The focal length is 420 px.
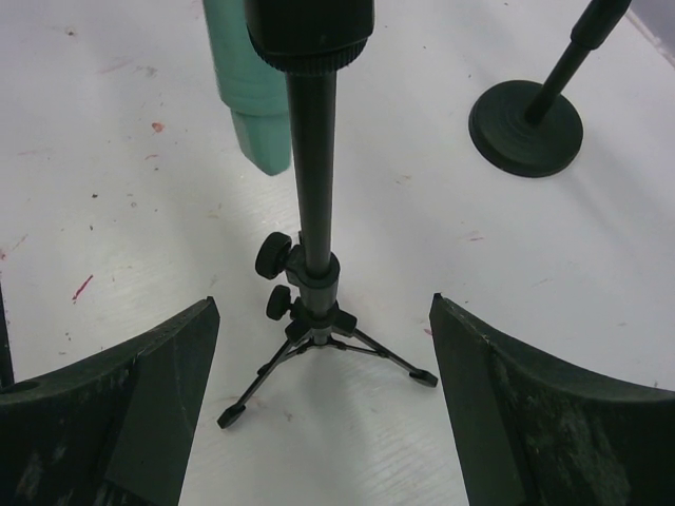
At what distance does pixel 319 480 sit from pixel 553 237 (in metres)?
0.282

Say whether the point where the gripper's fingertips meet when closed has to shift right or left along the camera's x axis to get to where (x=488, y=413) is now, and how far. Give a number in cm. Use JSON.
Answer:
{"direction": "right", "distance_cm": 4.0}

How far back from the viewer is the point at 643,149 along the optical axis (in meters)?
0.411

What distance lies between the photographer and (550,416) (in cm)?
6.7

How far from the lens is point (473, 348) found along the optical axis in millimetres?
104

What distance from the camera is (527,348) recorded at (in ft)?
0.320

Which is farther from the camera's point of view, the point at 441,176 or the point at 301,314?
the point at 441,176

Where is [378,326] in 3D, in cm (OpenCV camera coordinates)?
(3.0, 5.7, 33.4)

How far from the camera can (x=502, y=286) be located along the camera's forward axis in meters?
0.350

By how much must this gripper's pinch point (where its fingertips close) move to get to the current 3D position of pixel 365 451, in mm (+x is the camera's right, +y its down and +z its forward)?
(24, 123, 149)

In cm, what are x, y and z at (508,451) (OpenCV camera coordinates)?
(3.4, 4.0, 8.3)

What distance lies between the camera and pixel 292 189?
37.9cm

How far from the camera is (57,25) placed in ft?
1.462

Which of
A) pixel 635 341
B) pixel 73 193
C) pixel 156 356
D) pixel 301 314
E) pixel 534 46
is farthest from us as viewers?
pixel 534 46

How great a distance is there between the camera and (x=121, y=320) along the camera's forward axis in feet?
1.076

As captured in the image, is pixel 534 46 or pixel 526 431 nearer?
pixel 526 431

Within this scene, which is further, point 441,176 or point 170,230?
point 441,176

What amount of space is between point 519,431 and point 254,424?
0.260 metres

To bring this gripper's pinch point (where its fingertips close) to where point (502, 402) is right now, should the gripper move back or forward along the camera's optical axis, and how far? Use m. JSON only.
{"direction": "back", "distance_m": 0.062}

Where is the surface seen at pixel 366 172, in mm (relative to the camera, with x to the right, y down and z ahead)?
(24, -78, 389)

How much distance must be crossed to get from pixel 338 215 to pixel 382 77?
17.1 cm

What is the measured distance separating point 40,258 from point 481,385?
0.379m

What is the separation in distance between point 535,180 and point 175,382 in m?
0.378

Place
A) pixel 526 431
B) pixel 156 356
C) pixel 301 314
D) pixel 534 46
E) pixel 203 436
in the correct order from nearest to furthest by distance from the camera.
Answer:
pixel 526 431, pixel 156 356, pixel 301 314, pixel 203 436, pixel 534 46

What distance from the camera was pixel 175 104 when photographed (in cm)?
41.1

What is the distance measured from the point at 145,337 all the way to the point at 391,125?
353 mm

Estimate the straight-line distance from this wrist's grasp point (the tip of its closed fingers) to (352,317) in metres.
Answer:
0.099
